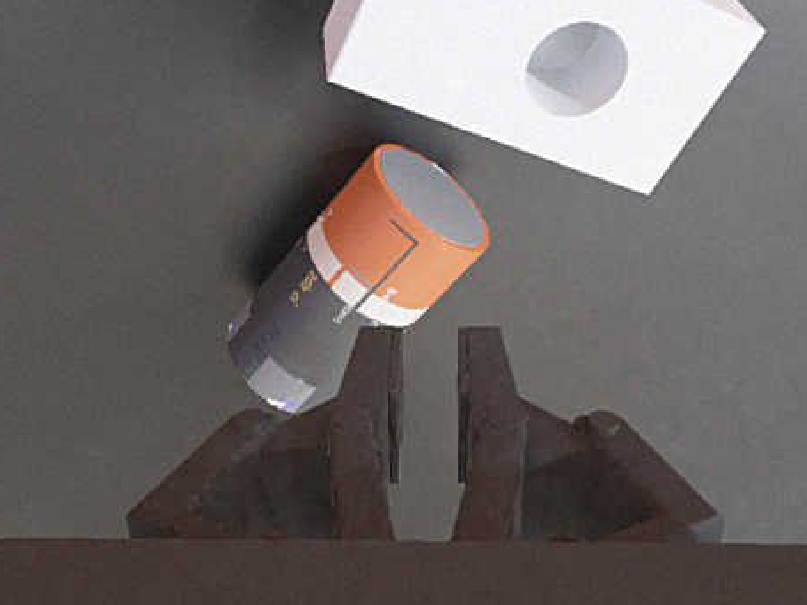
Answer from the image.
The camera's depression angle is 48°.
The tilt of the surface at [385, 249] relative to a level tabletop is 29°.
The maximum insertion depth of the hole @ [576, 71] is 2cm.
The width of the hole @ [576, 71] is 2cm.
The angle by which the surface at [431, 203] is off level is 90°.
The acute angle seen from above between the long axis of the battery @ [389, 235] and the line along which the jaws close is 51°.
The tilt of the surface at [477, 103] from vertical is 90°.
